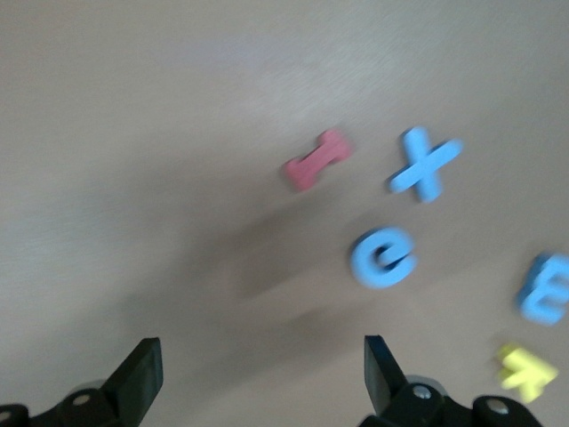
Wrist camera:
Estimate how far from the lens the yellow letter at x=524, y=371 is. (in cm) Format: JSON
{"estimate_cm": 20.3}

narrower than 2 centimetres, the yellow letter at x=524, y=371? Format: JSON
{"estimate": false}

